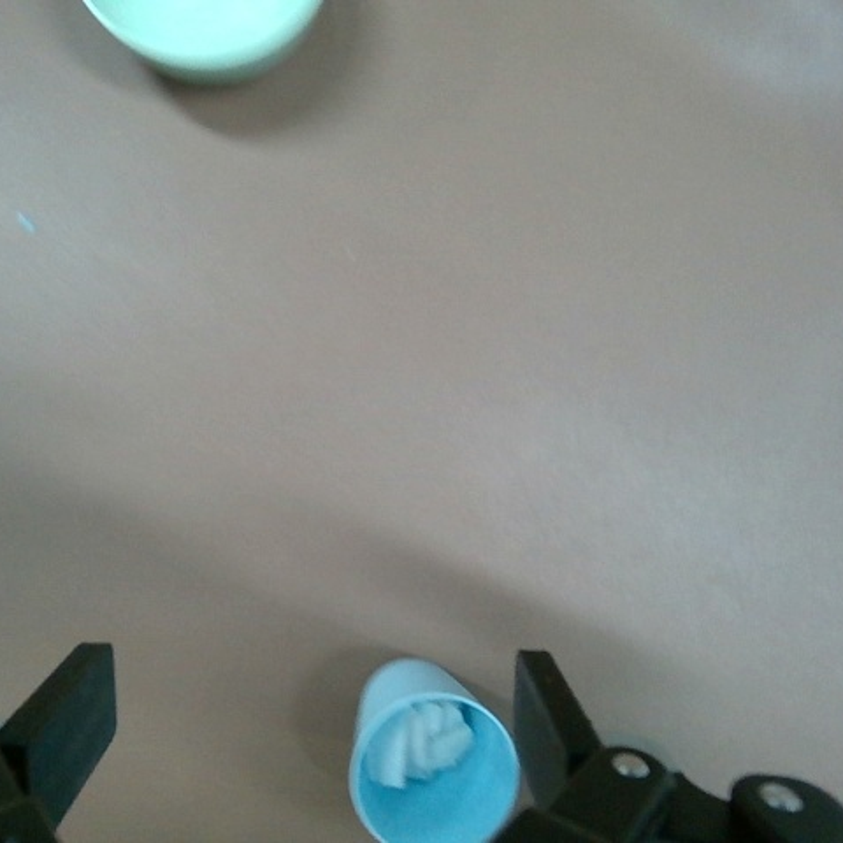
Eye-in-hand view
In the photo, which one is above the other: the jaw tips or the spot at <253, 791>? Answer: the jaw tips
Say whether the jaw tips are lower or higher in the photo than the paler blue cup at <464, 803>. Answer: higher
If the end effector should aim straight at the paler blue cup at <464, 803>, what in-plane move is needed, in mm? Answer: right 61, down 133
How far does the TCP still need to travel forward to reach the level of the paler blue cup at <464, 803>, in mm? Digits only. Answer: 152
